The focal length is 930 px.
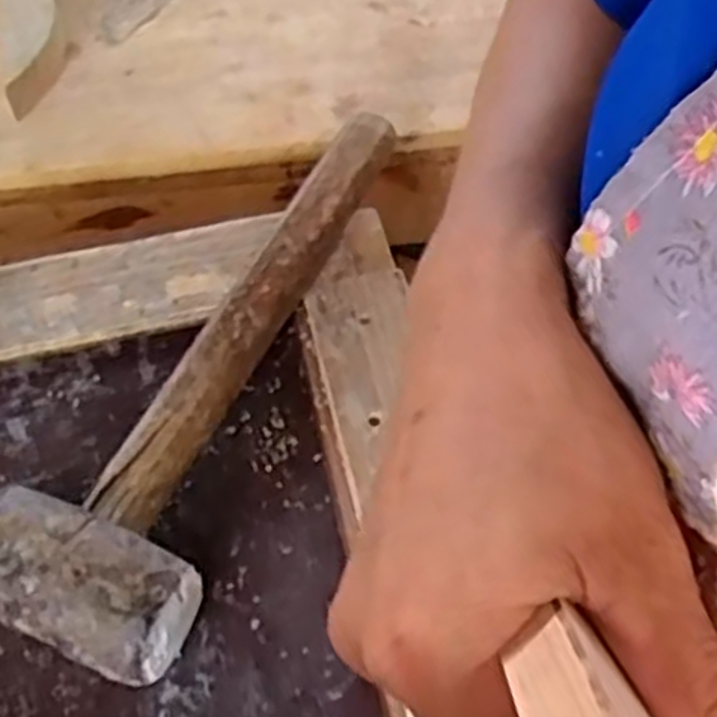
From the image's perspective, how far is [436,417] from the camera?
0.695 feet

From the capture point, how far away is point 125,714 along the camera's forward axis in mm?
440

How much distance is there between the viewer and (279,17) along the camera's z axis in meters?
0.717

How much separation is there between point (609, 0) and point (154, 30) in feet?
1.678

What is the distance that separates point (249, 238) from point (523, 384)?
377mm

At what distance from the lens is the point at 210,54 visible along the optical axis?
27.60 inches

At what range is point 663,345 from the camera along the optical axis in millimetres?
197

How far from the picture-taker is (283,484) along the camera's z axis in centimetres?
49.2

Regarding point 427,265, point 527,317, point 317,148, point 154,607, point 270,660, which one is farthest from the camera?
point 317,148

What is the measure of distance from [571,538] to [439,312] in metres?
0.067

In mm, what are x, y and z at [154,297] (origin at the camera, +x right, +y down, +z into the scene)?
(-118, -36, 539)

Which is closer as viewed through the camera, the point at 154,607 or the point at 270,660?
the point at 154,607

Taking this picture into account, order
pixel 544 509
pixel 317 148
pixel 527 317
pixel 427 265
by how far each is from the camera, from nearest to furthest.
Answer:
1. pixel 544 509
2. pixel 527 317
3. pixel 427 265
4. pixel 317 148

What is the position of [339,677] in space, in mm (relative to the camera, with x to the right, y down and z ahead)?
(-8, 144, 445)

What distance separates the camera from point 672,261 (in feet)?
0.624

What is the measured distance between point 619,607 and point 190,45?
62.4 centimetres

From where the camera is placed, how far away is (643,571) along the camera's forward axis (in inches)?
7.56

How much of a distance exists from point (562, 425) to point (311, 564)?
0.963 feet

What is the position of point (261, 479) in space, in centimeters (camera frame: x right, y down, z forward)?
(-5.0, 6.1, 49.2)

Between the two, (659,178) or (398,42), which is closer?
(659,178)

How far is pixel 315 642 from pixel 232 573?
53mm

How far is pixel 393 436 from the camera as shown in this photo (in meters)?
0.219

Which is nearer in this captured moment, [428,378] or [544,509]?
[544,509]
